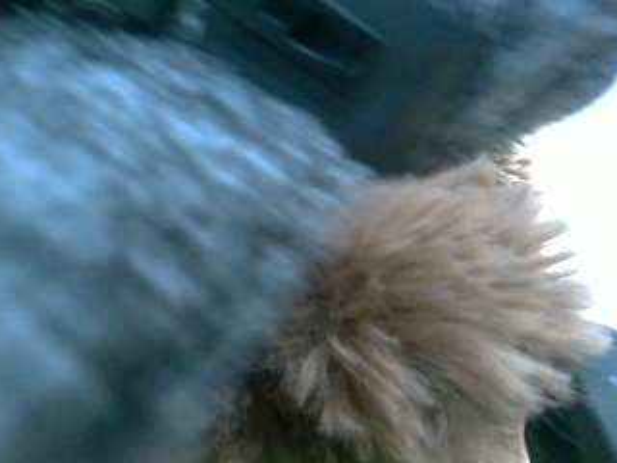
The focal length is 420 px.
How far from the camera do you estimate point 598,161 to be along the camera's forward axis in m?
0.27

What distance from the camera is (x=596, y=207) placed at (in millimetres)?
231

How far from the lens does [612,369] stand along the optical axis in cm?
8.0

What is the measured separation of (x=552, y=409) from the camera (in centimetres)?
8.0

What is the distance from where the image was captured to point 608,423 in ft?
0.23

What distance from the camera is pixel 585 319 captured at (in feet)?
0.28

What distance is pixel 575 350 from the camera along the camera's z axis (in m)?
0.08

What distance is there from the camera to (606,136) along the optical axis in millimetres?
296

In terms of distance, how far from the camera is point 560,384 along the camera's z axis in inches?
3.07

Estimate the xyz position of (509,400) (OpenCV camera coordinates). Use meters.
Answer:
(0.034, 0.028, 0.074)
